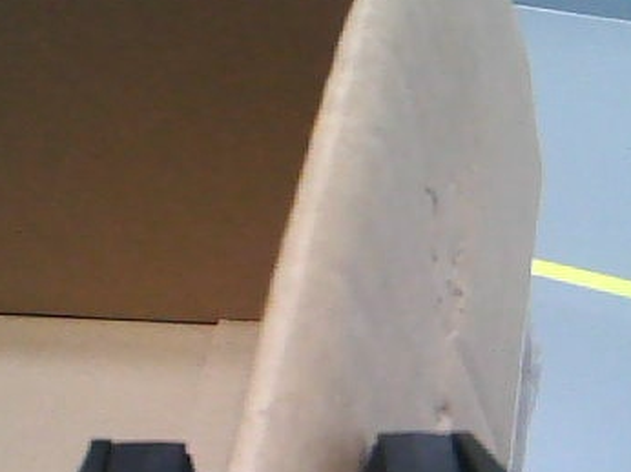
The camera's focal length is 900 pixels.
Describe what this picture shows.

A close view of an open brown cardboard box with a scuffed wall or flap standing up between two dark gripper tips, and a blue-grey surface with a yellow stripe to the right.

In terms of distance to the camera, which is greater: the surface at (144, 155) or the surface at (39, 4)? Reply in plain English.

The surface at (144, 155) is further.

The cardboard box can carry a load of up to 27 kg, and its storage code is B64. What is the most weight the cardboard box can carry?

27 kg

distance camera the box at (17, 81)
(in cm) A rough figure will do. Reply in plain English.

Somewhere near 26 centimeters.

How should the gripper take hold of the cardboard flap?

Pinch it gently by its edge so the cardboard doesn't crease or tear.

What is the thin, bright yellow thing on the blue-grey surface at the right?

A yellow stripe

